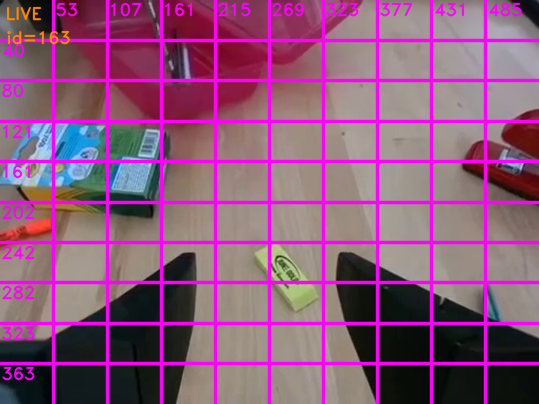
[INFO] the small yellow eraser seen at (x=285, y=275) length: 49 mm
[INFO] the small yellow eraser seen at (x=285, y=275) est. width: 21 mm
